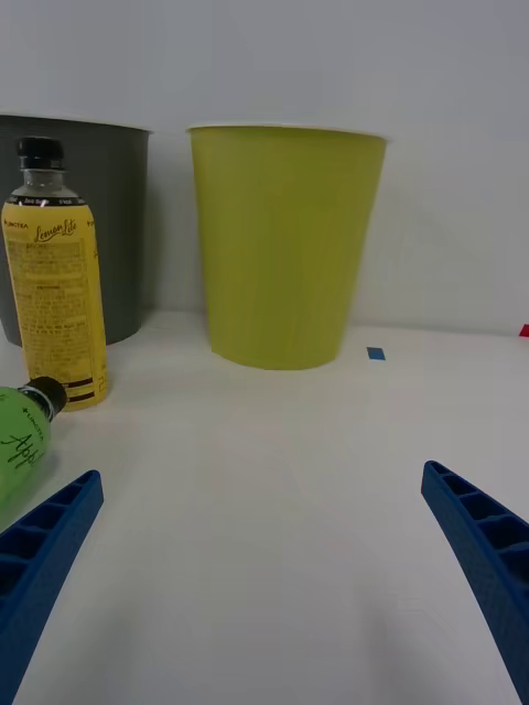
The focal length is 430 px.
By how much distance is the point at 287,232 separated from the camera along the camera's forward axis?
0.390m

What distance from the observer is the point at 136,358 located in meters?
0.466

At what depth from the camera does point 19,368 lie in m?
0.431

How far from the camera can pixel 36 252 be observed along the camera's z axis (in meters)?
0.305

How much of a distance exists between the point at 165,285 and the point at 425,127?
1.255ft

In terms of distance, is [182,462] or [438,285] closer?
[182,462]

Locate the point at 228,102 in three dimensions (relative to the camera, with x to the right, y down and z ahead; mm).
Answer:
(-40, -295, 505)

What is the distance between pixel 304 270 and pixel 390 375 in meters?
0.151

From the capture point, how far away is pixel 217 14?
47.3 centimetres

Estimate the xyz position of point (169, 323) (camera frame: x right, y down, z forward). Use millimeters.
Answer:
(-124, -40, 573)

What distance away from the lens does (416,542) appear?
0.823ft

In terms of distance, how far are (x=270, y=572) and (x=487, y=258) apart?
1.637ft

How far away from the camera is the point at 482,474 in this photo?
313 millimetres

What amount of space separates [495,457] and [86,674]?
0.302 m

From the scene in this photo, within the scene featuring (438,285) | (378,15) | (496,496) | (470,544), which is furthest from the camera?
(438,285)

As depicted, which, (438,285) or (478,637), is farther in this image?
(438,285)

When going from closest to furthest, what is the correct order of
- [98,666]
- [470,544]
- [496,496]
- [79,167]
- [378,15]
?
1. [470,544]
2. [98,666]
3. [496,496]
4. [79,167]
5. [378,15]

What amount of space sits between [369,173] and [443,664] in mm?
364

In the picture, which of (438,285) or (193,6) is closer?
(193,6)

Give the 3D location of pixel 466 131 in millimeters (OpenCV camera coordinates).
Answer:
(237, -258, 498)

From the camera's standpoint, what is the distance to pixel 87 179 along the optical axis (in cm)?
40.5

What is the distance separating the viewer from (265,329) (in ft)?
1.435

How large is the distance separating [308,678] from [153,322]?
18.21 inches
